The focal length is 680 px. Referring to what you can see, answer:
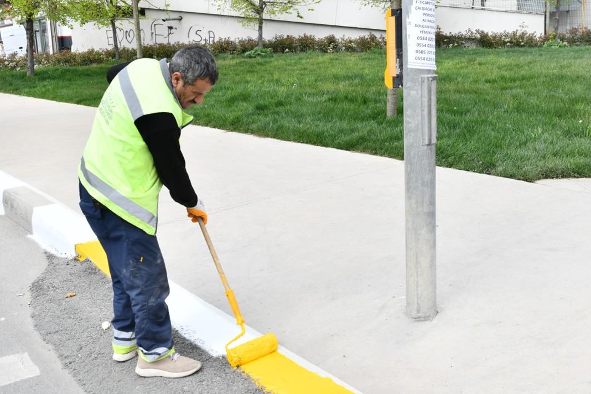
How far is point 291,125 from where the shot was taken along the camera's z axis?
28.1 ft

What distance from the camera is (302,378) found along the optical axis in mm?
3053

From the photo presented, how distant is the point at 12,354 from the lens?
3612 millimetres

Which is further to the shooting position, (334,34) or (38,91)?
(334,34)

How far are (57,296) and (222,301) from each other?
1165mm

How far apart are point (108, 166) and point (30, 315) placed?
1.55 m

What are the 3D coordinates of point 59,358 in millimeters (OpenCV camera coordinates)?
(-1226, 841, 3531)

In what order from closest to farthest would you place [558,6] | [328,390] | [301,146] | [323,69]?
[328,390]
[301,146]
[323,69]
[558,6]

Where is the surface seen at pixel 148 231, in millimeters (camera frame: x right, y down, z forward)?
(-664, 156, 3061)

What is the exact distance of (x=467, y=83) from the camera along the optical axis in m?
10.8

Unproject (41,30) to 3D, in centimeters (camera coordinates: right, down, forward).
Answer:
(-1081, -708, 2894)

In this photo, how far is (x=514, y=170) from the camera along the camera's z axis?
19.8 ft

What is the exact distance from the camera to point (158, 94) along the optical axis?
9.40 feet

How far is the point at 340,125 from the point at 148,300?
5.45 m

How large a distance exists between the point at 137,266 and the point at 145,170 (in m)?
0.45

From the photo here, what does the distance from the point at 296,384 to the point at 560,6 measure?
946 inches

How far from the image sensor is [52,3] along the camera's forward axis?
18.3 metres

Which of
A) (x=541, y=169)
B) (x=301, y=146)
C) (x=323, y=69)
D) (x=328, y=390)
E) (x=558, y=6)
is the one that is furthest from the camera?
(x=558, y=6)

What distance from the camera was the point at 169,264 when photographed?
4564mm

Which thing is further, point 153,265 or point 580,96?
point 580,96

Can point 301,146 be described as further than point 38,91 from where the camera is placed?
No

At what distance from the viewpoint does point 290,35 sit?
24.2m

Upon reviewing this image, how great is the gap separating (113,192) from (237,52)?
20592 millimetres
